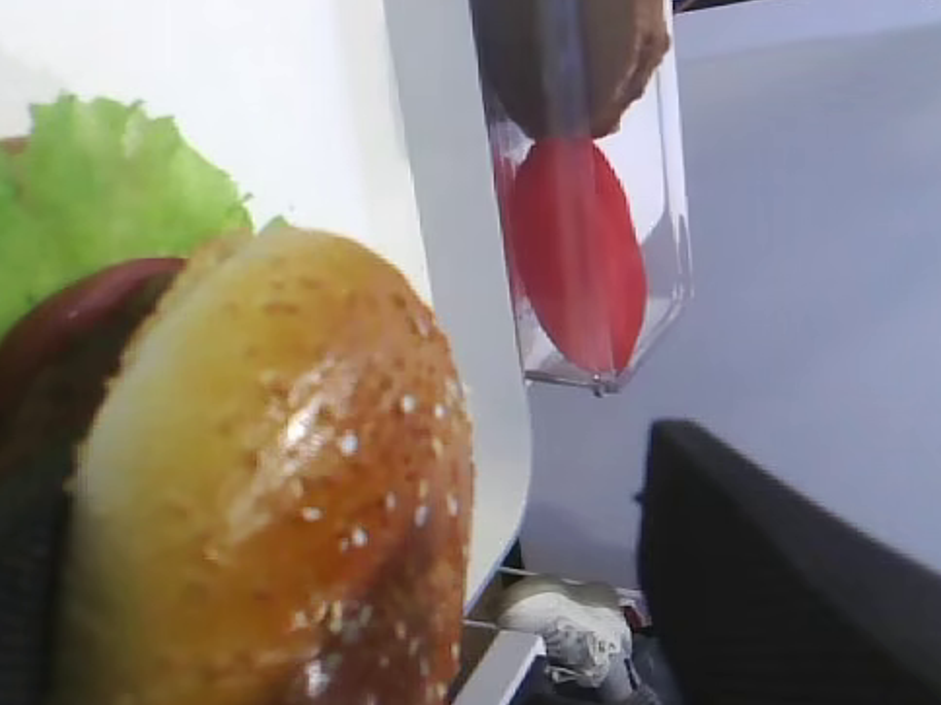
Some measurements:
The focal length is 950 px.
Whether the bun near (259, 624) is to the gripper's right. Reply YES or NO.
NO
